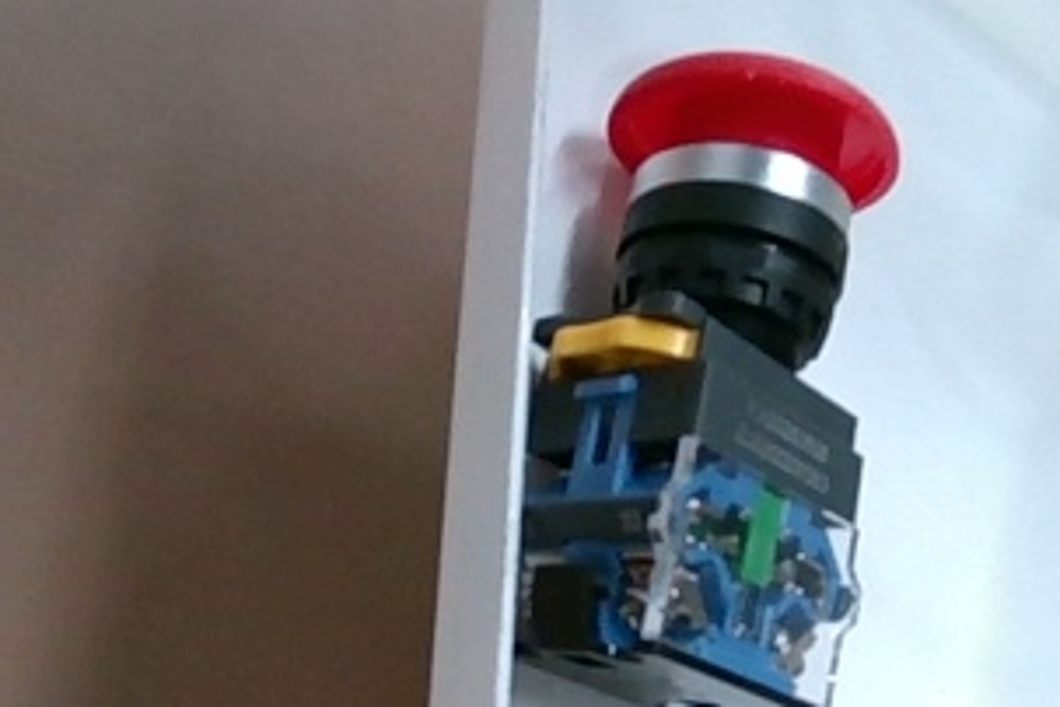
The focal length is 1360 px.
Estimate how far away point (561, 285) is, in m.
0.221
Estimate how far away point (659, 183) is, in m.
0.212
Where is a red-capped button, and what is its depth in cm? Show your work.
Position in the image: (771, 103)
Edge pixels: (620, 98), (896, 145)
Span in pixels = sqrt((896 - 620)^2 + (145 - 98)^2) = 280 px
True span ≈ 4.5 cm
Depth = focal length * true span / span in pixels = 1360 * 4.5 / 280 = 21.9 cm
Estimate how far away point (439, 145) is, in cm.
36.4
